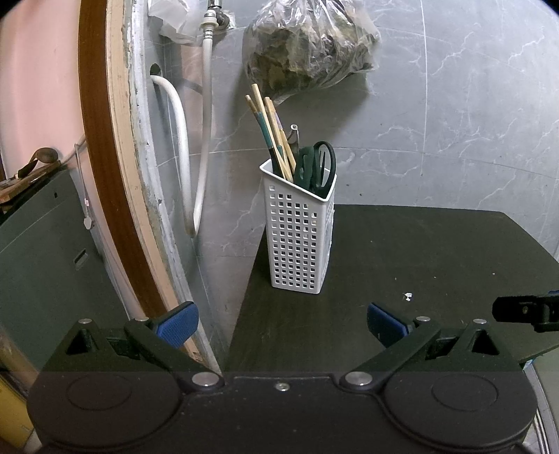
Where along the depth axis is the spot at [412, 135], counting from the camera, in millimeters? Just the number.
528
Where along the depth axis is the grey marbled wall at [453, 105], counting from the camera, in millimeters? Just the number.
469
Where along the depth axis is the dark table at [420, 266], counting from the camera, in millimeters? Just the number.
399
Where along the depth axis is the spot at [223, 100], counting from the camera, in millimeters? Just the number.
529
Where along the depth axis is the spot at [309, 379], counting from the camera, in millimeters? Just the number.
61
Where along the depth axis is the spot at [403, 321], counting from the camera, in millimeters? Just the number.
94
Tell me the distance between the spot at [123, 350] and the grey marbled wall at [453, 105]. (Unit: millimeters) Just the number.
720
